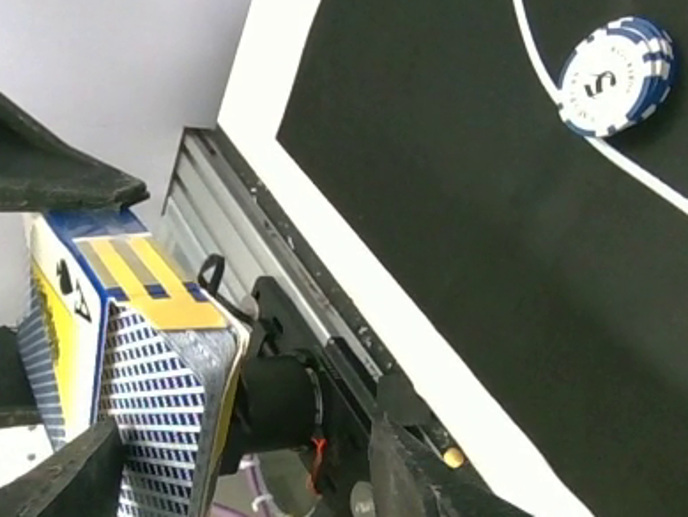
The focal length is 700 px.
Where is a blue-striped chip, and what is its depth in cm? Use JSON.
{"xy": [616, 75], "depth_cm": 26.0}
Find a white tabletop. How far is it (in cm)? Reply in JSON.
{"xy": [289, 75], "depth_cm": 48.2}
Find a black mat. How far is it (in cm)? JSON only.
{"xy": [501, 234], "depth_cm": 33.3}
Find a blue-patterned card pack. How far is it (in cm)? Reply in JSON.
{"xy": [138, 393], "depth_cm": 13.9}
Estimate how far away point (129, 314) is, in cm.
13.7
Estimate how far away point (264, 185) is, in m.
0.523
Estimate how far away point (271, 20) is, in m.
0.495
